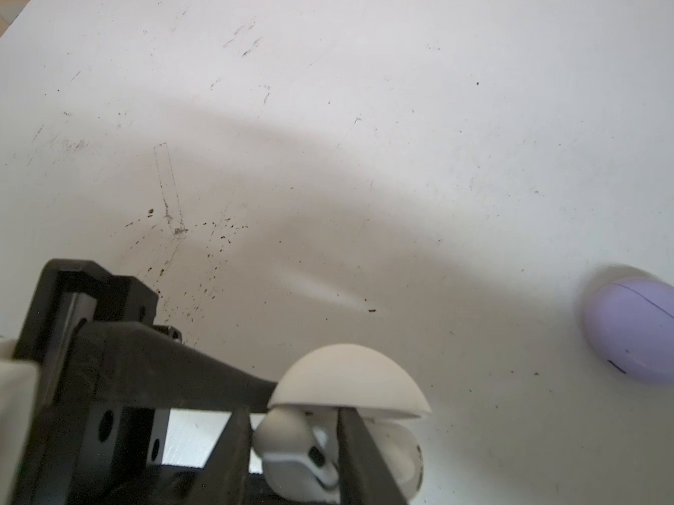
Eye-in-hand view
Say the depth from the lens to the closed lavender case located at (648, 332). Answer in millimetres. Close to 197 mm.
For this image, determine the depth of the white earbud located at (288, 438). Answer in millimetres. 94 mm, roughly.
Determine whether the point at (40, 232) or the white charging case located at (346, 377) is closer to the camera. The white charging case located at (346, 377) is closer to the camera.
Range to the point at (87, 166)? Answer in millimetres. Maybe 268 mm.
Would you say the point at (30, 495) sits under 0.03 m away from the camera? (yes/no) No.
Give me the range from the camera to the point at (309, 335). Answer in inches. The depth is 8.5 in.
